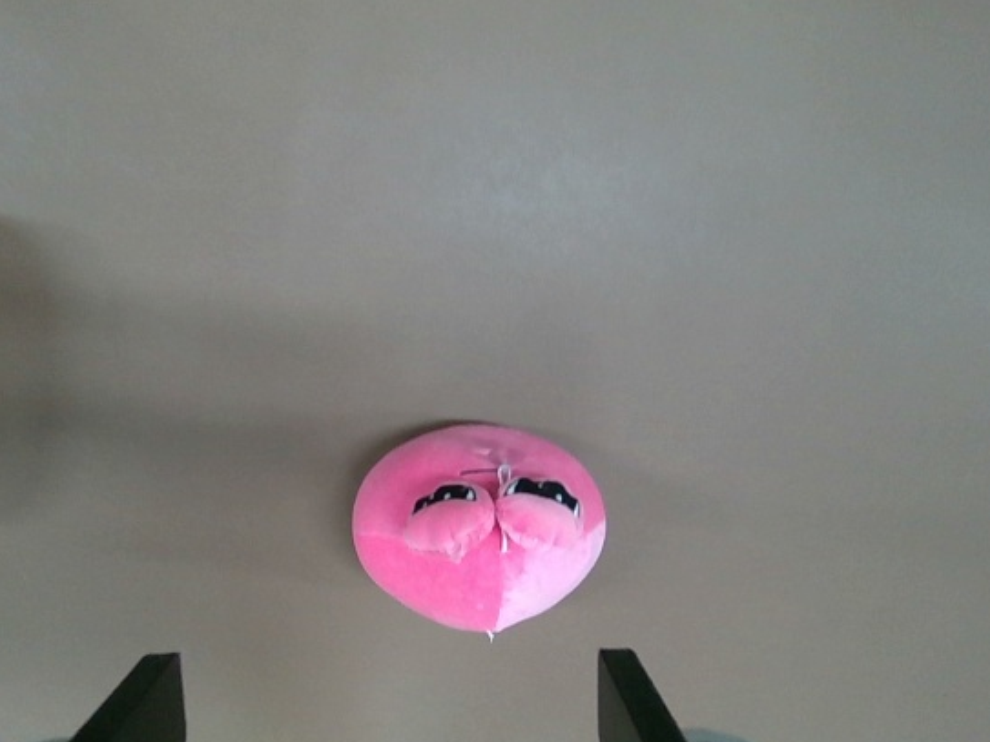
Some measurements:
Looking down the gripper's axis, how far ahead of the tips is the round bright pink plush toy located at <476, 518> (centimetres)?
25.1 cm.
My fingers vs the round bright pink plush toy located at <476, 518>: how far apart, left to right (centimetres)?
Right: 3.6 cm.
